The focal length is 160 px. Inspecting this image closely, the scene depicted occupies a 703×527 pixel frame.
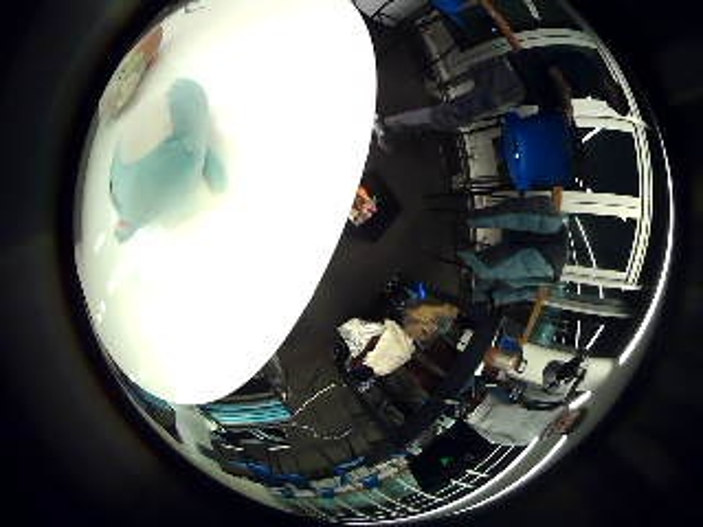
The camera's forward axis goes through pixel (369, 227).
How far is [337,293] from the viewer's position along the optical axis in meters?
1.00

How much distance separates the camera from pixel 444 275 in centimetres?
171.0

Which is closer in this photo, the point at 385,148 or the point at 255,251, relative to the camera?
the point at 255,251

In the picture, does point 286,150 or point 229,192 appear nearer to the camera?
point 229,192

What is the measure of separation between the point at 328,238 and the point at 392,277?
1.15 m

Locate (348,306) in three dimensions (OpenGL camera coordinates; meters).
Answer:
(-0.166, -0.561, -1.050)

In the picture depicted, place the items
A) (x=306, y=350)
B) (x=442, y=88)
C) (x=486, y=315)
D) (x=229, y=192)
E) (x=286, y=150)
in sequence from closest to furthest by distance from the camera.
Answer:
(x=229, y=192) → (x=286, y=150) → (x=486, y=315) → (x=306, y=350) → (x=442, y=88)

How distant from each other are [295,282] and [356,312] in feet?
3.56

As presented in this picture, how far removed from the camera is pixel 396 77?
3.856 feet

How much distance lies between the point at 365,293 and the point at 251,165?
1132 millimetres

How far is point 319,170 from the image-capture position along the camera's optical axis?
0.18 meters

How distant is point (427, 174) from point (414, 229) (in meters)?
0.53

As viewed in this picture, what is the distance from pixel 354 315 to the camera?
1.08 m

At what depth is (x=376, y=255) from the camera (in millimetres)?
1153

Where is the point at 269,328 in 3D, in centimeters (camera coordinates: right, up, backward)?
(-12.3, -12.3, -15.3)

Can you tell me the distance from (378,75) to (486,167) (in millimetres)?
1757

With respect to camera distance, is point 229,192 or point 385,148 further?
point 385,148

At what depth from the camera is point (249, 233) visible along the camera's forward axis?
0.14 meters

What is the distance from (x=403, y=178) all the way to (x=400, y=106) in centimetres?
66.8

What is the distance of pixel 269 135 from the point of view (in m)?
0.14

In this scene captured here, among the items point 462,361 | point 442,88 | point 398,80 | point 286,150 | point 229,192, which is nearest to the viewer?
point 229,192

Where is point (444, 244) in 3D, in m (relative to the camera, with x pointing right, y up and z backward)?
(0.767, -0.212, -1.643)

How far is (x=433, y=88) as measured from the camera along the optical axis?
4.787ft
